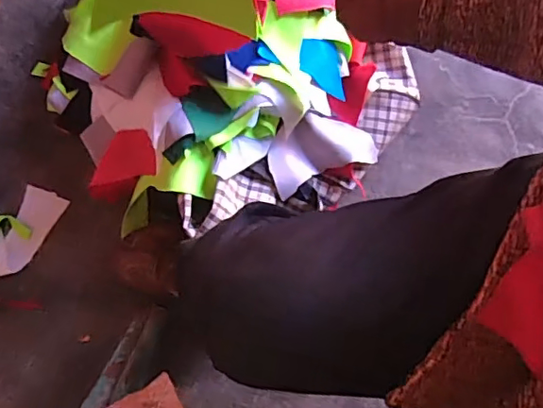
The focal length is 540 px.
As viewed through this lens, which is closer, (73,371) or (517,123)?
(73,371)

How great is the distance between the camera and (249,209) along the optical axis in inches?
16.40

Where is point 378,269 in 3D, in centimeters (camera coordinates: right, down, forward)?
(6.4, 3.9, 34.4)

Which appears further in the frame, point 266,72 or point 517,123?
point 517,123

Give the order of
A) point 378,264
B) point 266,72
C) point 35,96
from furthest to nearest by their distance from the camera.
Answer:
point 35,96 > point 266,72 > point 378,264

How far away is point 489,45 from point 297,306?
25.1 centimetres

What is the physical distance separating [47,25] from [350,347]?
684mm

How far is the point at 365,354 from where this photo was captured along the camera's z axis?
34.0cm

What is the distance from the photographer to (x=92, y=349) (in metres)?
0.738

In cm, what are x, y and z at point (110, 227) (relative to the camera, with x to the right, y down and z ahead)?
(-23.2, 3.3, 77.2)

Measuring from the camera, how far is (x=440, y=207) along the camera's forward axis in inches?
14.35

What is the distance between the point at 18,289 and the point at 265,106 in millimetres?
418

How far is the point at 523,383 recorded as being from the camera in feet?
1.143

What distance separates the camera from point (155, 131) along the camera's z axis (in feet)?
2.170

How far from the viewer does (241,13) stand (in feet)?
1.912

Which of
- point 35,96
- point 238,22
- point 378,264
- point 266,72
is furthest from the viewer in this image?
point 35,96

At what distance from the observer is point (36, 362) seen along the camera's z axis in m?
0.722

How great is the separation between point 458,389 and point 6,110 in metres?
0.677

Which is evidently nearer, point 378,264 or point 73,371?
point 378,264

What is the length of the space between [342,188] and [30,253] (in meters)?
0.436

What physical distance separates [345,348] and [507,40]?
0.835 ft

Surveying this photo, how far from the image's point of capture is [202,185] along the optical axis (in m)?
0.666

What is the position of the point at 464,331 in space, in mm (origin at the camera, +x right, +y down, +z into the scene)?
(108, 70, 328)
